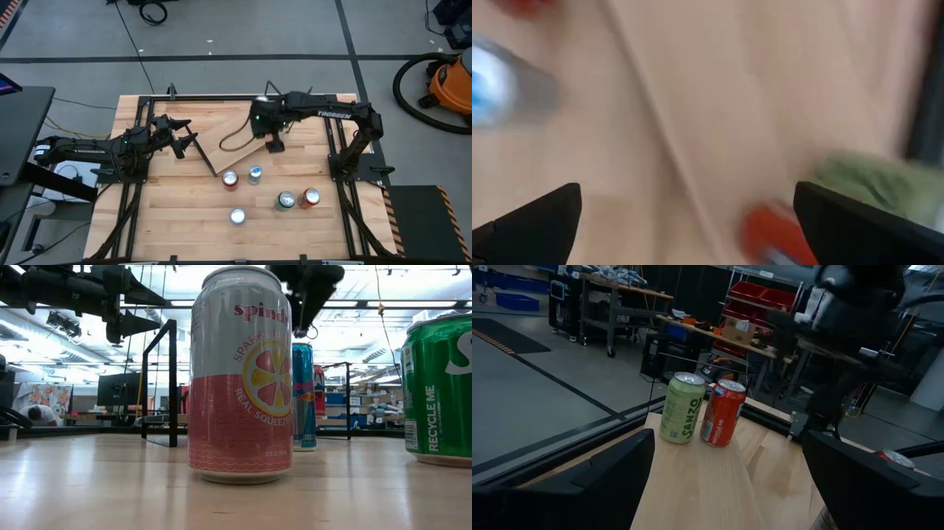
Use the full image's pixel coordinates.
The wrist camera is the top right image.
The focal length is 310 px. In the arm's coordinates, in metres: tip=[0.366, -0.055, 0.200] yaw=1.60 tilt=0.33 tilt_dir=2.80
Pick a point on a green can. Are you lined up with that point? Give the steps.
Green can: pixel (880, 190)
Where the gripper would land: (648, 147)
Gap right in the image ≈ 0.167 m
Gap up in the image ≈ -0.026 m
Image right, in the arm's axes = (cos(yaw), sin(yaw)) = (cos(1.60), sin(1.60)) = (-0.029, 1.000)
Image up, in the arm's axes = (-sin(yaw), cos(yaw)) = (-1.000, -0.029)
Move = gap right · image right + gap up · image up = 0.167 · (-0.029, 1.000) + (-0.026) · (-1.000, -0.029) = (0.021, 0.168) m
Goal = tip + move = (0.366, -0.055) + (0.021, 0.168) = (0.387, 0.113) m
Distance to move = √(0.021² + 0.168²) = 0.169 m
Lined up (within 0.02 m)? 0.169 ≥ 0.02, so no
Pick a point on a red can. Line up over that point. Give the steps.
Red can: pixel (777, 252)
Where the gripper would land: (648, 147)
Gap right in the image ≈ 0.094 m
Gap up in the image ≈ -0.075 m
Image right, in the arm's axes = (cos(yaw), sin(yaw)) = (cos(1.60), sin(1.60)) = (-0.029, 1.000)
Image up, in the arm's axes = (-sin(yaw), cos(yaw)) = (-1.000, -0.029)
Move = gap right · image right + gap up · image up = 0.094 · (-0.029, 1.000) + (-0.075) · (-1.000, -0.029) = (0.072, 0.096) m
Goal = tip + move = (0.366, -0.055) + (0.072, 0.096) = (0.438, 0.041) m
Distance to move = √(0.072² + 0.096²) = 0.120 m
Lined up already (within 0.02 m)? 0.120 ≥ 0.02, so no
